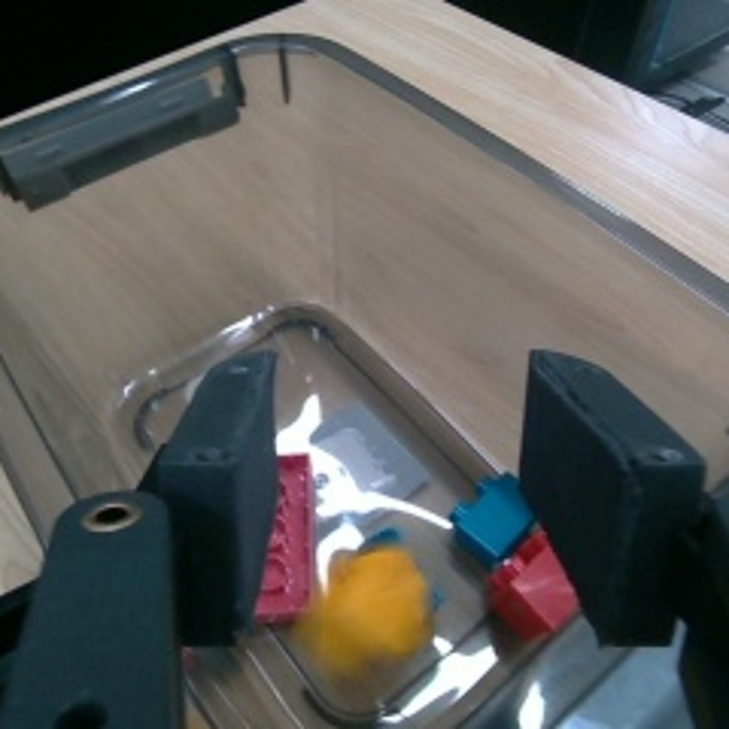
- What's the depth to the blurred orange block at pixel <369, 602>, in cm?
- 22.8cm
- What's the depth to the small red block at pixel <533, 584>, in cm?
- 21.3cm
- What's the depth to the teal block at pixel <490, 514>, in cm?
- 24.6cm
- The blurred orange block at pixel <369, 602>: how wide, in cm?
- 5.0cm
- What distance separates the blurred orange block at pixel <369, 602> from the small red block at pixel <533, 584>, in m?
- 0.056m
